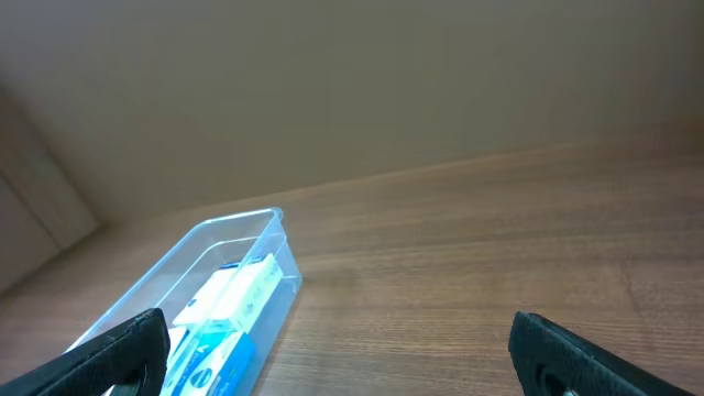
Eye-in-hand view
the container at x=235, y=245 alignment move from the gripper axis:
Left by 145 millimetres and down by 173 millimetres
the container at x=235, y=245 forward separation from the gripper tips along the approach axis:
312 millimetres
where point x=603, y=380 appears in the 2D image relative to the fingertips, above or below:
Below
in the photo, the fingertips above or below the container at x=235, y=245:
Below
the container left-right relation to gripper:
Left
